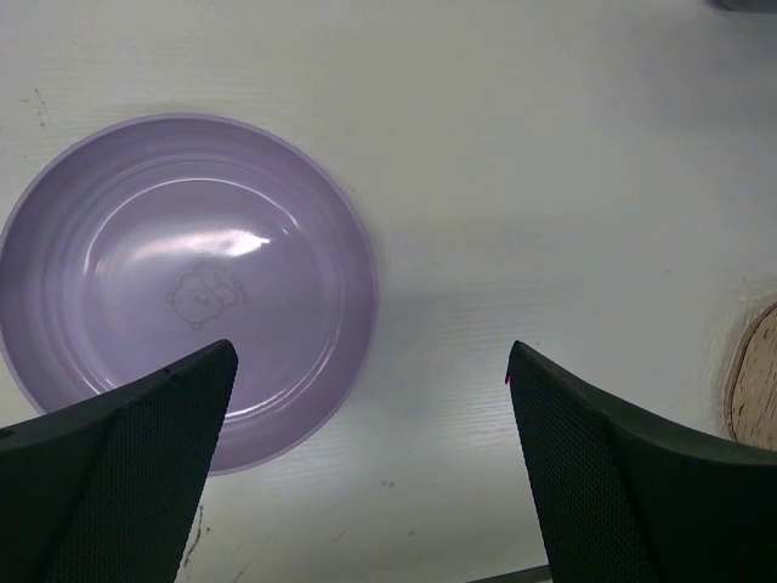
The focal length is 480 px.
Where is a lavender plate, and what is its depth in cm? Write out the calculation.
Position in the image: (176, 233)
Edges: (8, 220), (367, 347)
Apparent size = √((367 - 8)² + (347 - 220)²) = 381 px
Physical size ≈ 19.9 cm
Distance from the camera = focal length · physical size / apparent size = 480 · 19.9 / 381 = 25.1 cm
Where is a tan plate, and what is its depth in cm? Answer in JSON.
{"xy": [750, 388], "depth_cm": 36.6}
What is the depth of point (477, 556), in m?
0.334
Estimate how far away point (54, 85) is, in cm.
25.7
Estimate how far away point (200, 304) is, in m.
0.281
